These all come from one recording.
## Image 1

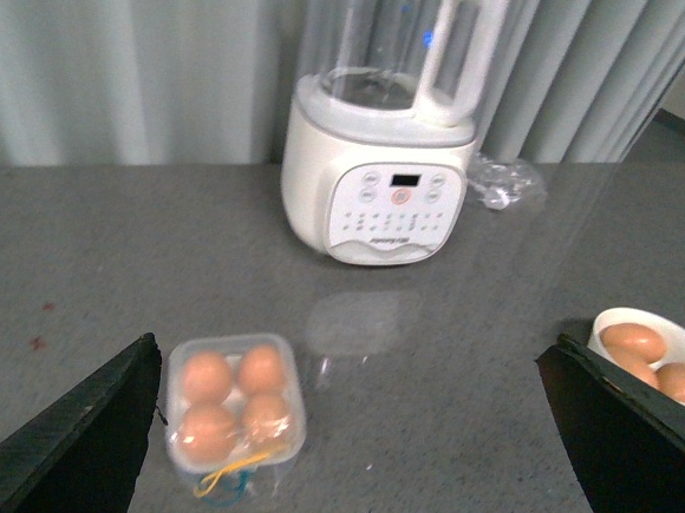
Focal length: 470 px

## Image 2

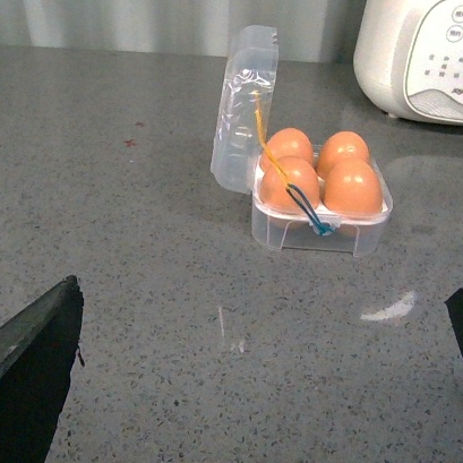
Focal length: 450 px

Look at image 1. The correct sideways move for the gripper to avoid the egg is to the right.
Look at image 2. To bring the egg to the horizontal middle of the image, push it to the left.
